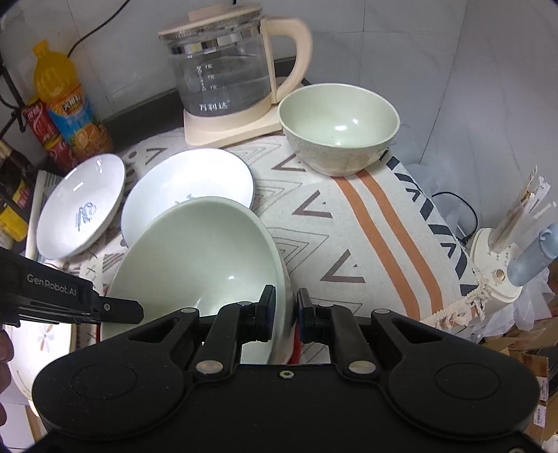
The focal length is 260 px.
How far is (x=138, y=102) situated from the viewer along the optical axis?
408mm

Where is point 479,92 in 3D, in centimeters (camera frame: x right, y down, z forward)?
(57.6, -41.4, 53.2)

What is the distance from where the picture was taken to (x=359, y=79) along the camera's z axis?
553 millimetres

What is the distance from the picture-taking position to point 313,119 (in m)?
0.335

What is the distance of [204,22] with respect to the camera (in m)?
0.212

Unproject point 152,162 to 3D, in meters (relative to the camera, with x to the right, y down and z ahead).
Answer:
(-0.209, -0.105, 0.357)

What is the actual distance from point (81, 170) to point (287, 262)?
0.383 m

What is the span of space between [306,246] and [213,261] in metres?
0.112

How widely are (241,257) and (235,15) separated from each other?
0.271 m

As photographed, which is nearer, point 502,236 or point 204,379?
point 204,379

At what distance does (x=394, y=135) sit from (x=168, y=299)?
10.48 inches

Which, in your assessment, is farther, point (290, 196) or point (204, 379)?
point (290, 196)

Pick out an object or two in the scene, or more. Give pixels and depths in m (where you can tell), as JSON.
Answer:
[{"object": "glass kettle", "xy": [226, 70]}, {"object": "large pale green bowl", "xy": [205, 254], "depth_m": 0.179}, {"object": "orange drink bottle", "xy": [66, 101]}, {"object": "smaller green bowl", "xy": [338, 129], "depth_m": 0.342}]

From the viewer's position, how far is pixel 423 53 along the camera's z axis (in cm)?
52.0

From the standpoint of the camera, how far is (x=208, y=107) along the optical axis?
30.9 centimetres

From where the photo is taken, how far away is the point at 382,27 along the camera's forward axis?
437mm

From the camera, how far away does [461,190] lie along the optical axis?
77.8 cm

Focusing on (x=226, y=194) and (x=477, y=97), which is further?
(x=477, y=97)
